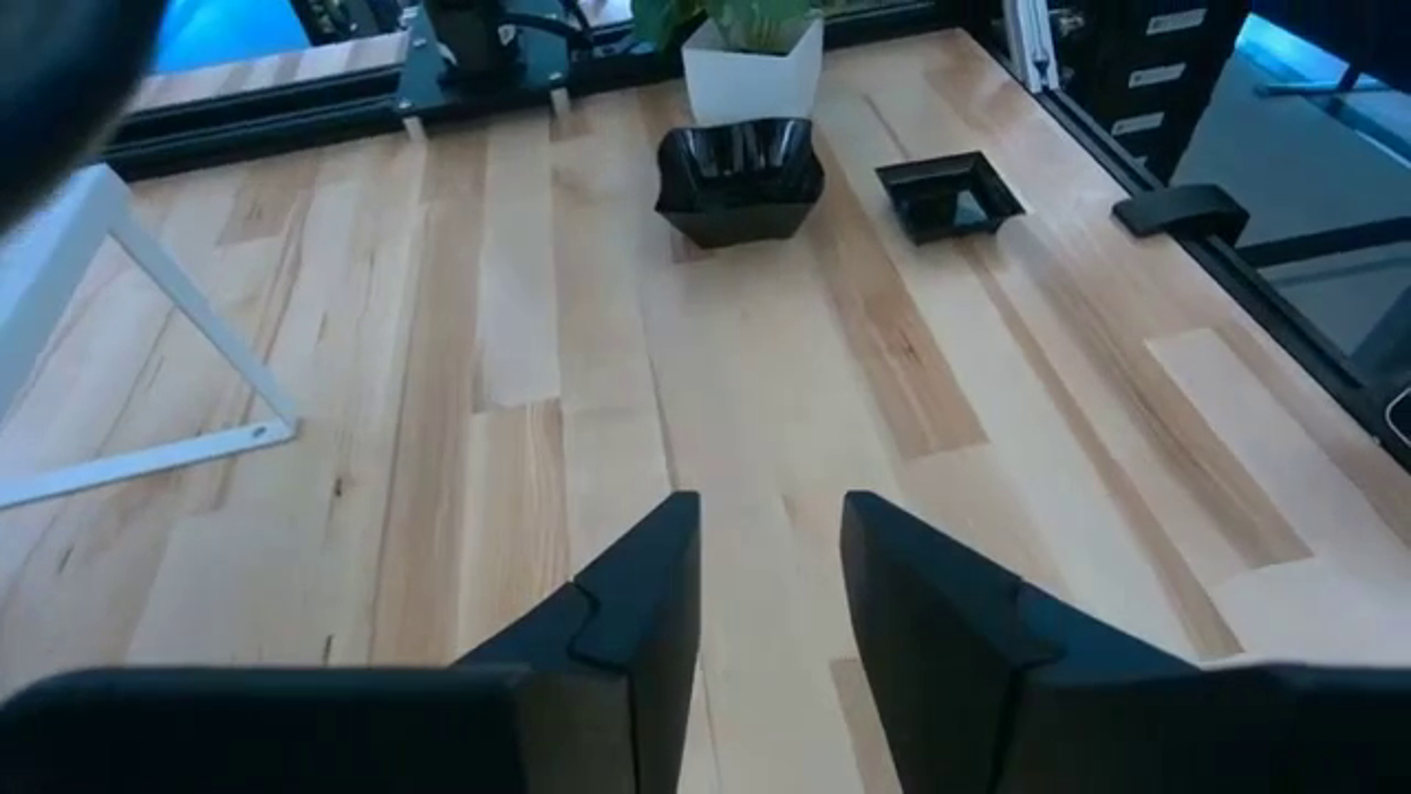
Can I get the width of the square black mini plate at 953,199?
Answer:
6.0 cm
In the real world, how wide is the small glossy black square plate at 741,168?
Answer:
8.8 cm
